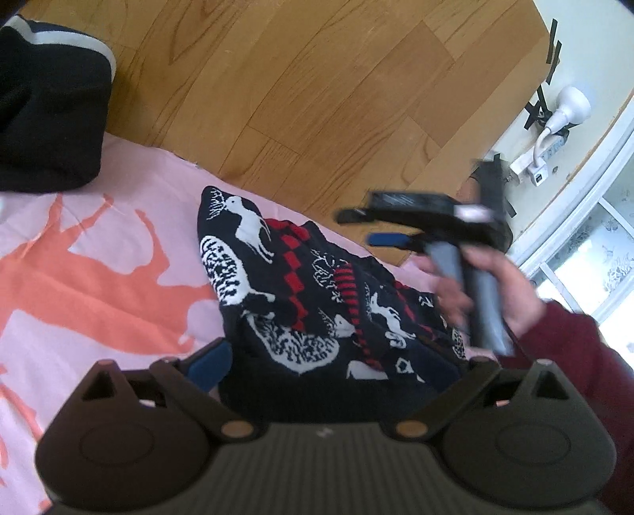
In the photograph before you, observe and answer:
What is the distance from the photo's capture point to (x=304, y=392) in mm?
178

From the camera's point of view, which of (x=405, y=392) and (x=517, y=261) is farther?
(x=517, y=261)

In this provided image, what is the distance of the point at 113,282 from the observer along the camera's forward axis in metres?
0.143

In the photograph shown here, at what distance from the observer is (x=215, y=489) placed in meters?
0.040

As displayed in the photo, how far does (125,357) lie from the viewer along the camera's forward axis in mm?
121

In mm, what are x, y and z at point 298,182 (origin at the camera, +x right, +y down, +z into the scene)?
(-35, -124, 393)

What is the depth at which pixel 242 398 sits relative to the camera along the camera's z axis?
0.474 feet

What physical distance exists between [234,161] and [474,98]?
0.367 meters

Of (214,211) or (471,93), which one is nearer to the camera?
(214,211)

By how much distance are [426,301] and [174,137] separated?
0.392m

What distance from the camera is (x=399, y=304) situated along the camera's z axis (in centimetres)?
33.0

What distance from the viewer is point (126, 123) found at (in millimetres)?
259

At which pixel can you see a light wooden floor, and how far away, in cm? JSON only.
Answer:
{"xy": [317, 91], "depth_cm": 31.1}

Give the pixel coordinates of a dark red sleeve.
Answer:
[571, 357]

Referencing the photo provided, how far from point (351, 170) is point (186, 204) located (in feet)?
0.786

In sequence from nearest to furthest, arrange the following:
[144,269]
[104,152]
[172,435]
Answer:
[172,435]
[144,269]
[104,152]

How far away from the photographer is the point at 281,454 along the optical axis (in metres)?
0.051

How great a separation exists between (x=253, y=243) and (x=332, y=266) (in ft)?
0.354

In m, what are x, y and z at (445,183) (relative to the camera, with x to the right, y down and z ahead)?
(0.205, -0.152, 0.456)
